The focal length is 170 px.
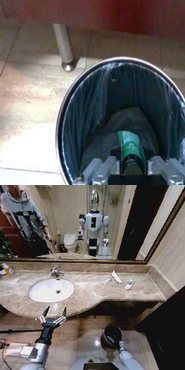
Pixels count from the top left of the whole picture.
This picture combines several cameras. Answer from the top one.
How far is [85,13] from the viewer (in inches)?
18.03

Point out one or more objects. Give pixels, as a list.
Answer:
- black bin (84, 111)
- green tube (129, 149)

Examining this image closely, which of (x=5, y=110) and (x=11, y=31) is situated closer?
(x=5, y=110)

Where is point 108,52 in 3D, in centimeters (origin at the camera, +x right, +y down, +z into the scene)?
(7.0, -12.7, 73.7)

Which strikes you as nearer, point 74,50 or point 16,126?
point 16,126

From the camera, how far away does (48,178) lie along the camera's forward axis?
543 mm

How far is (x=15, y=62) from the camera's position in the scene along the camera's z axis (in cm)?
74.4

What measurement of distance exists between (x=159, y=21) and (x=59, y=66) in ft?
1.388

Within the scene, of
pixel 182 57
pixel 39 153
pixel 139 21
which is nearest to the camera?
pixel 139 21

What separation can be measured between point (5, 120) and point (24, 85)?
0.113 m

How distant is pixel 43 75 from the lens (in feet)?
2.323

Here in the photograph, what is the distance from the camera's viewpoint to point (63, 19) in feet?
1.577

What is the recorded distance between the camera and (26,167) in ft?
1.850

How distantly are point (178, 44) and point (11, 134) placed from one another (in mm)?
705

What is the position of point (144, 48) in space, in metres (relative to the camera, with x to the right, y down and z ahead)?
(0.227, -0.143, 0.732)

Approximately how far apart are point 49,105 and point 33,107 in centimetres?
5.6

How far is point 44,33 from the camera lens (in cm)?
80.2

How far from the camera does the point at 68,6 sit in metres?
0.452
